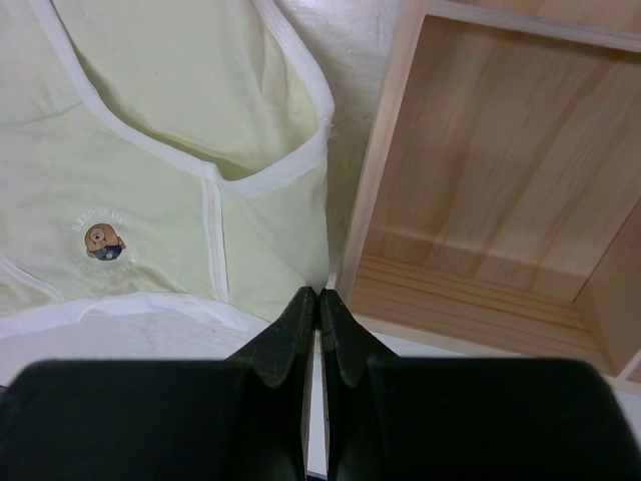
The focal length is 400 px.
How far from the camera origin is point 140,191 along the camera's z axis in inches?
7.67

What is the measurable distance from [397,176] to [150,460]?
0.16 metres

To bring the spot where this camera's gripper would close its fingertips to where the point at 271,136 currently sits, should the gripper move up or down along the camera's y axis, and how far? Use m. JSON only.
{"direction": "up", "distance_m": 0.062}

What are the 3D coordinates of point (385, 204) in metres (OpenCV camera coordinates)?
(0.030, -0.016, 0.179)

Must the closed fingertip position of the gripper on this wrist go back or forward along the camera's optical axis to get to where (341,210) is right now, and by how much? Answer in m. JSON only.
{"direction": "forward", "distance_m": 0.038}

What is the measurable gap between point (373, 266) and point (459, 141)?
0.07 metres

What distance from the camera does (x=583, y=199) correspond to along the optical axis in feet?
0.53

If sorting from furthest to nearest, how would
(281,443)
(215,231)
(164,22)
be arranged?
(215,231), (164,22), (281,443)

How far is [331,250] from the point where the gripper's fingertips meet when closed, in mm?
50

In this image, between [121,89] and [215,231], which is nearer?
[121,89]

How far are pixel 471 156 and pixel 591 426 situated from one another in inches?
5.78

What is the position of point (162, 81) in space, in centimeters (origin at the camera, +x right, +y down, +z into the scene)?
(-6.6, -6.6, 16.5)

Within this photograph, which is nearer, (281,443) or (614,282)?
(281,443)

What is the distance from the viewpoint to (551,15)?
134 millimetres

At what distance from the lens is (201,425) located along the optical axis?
0.03 meters

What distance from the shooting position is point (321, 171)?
6.22 inches

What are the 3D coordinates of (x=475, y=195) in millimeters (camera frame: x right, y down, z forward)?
(68, -19, 170)

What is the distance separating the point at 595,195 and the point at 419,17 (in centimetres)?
11.3

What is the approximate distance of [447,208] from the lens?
0.17 metres

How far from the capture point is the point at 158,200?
195 millimetres

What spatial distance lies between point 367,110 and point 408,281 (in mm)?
78

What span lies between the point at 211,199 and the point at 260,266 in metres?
0.04

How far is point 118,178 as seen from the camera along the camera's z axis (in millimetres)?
193

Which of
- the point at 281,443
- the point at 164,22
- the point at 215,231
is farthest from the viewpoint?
the point at 215,231

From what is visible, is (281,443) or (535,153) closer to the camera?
(281,443)

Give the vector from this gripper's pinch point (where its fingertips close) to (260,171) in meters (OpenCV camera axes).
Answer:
(-0.021, -0.046, 0.012)

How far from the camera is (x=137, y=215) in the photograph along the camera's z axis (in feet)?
0.66
